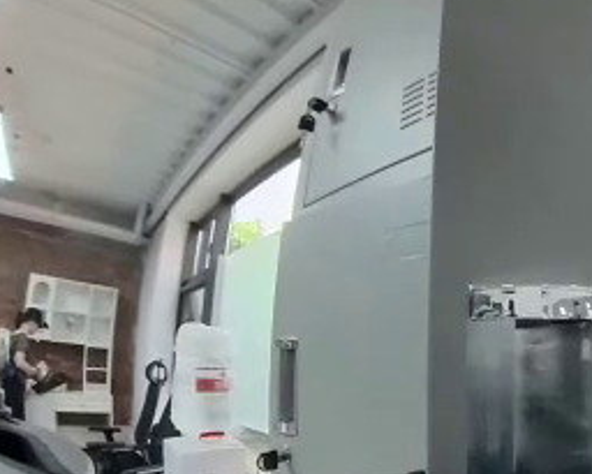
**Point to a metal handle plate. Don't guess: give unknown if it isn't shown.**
(535, 408)

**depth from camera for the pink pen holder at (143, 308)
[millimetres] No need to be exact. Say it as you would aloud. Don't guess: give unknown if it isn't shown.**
unknown

